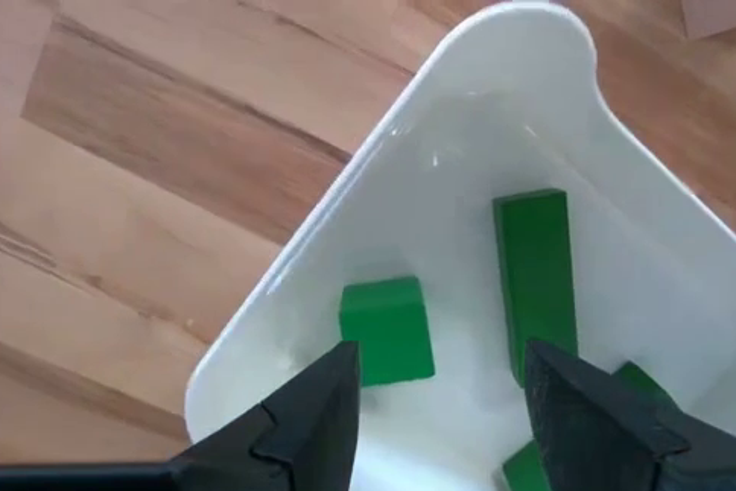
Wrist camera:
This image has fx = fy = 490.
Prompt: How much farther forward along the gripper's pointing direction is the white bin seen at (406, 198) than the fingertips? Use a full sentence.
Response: The white bin seen at (406, 198) lies ahead of the gripper tips, along the gripper axis, by 0.096 m.

